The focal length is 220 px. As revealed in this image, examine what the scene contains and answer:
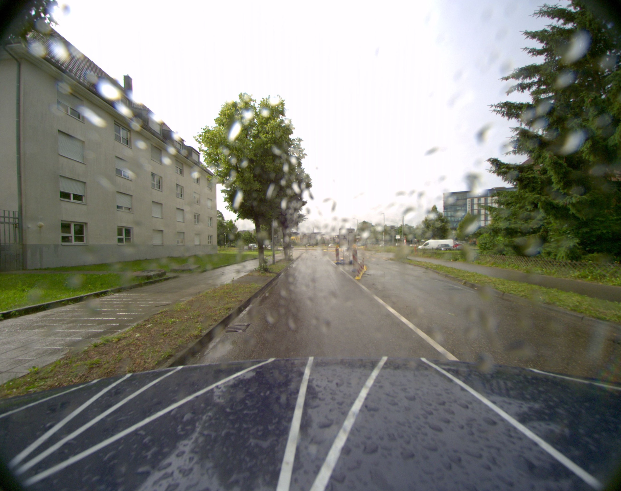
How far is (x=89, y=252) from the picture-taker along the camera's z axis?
1472 cm

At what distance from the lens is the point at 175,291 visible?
762 centimetres

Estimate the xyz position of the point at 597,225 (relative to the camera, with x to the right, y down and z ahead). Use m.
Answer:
(13.73, -1.09, 10.48)

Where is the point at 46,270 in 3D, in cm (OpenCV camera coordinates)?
(-1492, 125, 1225)

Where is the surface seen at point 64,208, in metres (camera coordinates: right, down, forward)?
(-15.03, -2.40, 13.24)

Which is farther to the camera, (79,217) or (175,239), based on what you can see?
(175,239)

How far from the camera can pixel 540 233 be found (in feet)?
40.7

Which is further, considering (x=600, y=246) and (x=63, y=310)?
(x=600, y=246)

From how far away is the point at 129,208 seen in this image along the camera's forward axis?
18177 millimetres

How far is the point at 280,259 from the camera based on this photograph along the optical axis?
80.5 feet

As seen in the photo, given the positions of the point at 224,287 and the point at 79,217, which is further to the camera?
the point at 79,217

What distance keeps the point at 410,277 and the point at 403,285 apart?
7.94ft

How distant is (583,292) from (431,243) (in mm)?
44090

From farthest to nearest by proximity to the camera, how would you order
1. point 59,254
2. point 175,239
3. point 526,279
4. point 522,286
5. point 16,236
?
point 175,239
point 59,254
point 16,236
point 526,279
point 522,286

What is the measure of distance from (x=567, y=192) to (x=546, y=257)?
3530 mm

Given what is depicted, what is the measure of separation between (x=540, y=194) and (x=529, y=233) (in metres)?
2.22

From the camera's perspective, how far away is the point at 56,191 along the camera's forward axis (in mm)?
12870

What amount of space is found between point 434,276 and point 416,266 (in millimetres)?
3982

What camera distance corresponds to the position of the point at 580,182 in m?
11.1

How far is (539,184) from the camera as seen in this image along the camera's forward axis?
1208cm

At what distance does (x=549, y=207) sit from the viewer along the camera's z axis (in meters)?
10.5

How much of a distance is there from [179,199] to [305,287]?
75.5 feet

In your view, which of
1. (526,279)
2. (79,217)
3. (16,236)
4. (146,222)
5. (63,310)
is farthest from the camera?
(146,222)
